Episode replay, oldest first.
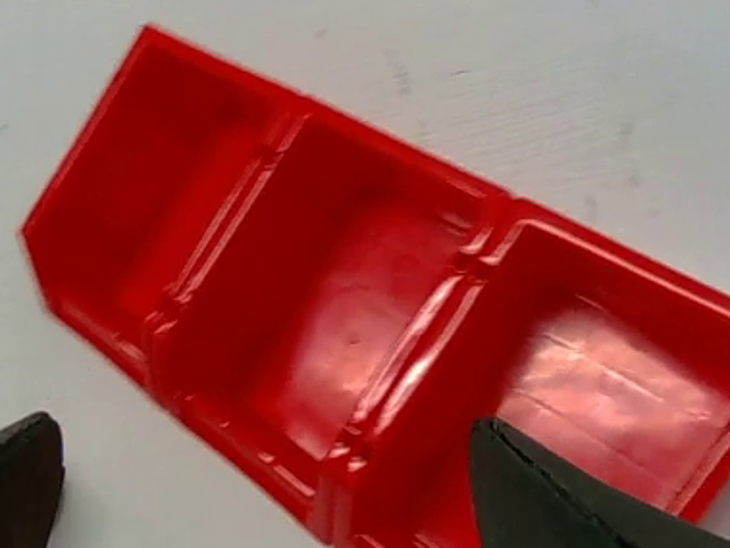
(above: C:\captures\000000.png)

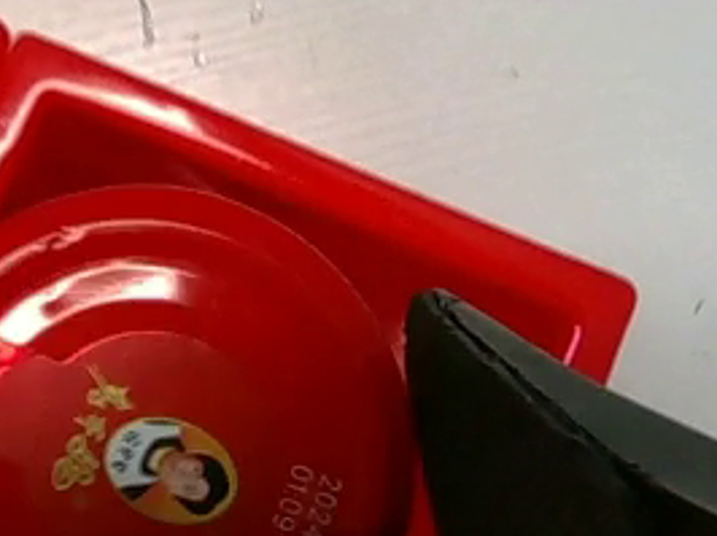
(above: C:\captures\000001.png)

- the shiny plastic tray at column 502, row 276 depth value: 19.2cm
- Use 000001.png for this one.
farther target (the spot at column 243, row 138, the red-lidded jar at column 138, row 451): the spot at column 243, row 138
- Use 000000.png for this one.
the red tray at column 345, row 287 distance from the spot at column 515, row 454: 30.4cm
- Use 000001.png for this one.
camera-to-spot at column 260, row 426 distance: 12.4cm
